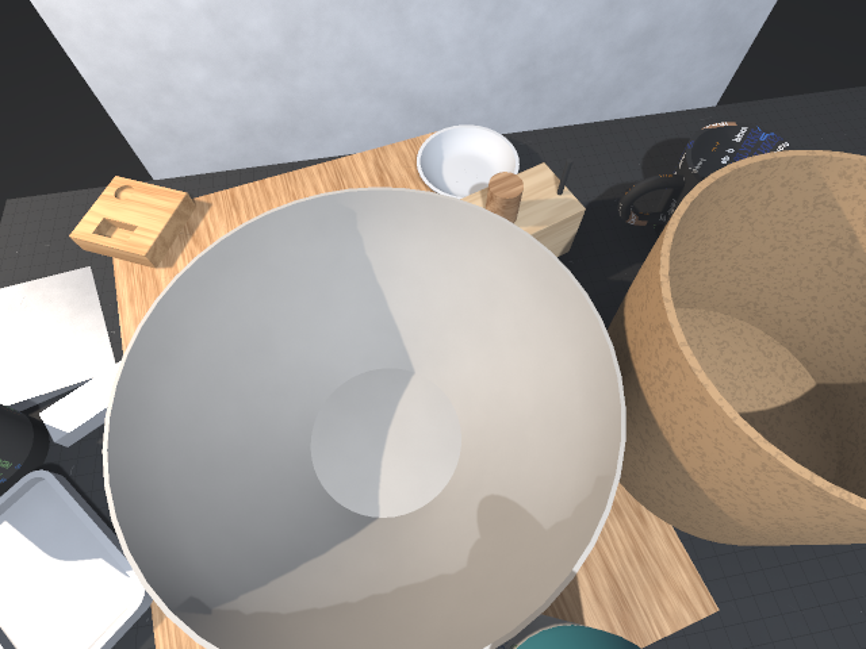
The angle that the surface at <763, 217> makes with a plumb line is 2°.
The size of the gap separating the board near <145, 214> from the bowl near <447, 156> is 0.185 meters.
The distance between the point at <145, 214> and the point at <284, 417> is 0.209 meters.
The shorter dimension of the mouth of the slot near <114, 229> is 0.016 meters.
